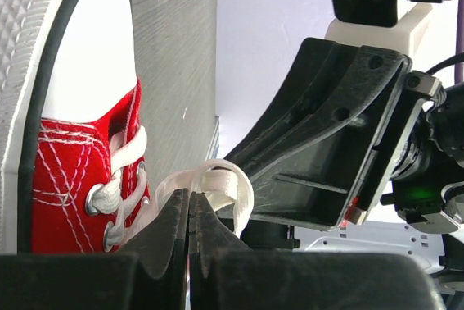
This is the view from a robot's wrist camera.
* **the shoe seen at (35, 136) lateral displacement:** Left by 36 millimeters
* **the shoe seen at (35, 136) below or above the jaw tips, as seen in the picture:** Above
